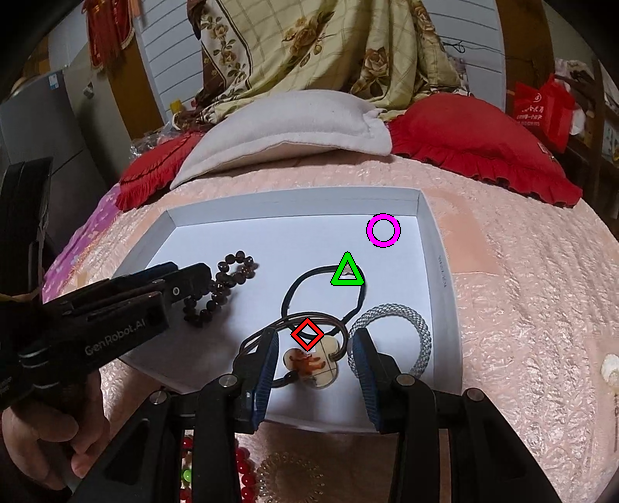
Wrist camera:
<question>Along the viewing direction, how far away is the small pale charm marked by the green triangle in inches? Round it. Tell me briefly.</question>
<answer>Roughly 7 inches from the viewpoint.</answer>
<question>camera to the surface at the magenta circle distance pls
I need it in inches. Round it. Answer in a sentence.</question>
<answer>It's 9 inches away.</answer>
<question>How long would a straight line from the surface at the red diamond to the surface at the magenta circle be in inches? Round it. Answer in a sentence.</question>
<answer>The distance is about 5 inches.</answer>
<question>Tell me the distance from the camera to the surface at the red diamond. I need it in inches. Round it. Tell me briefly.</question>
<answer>6 inches.</answer>
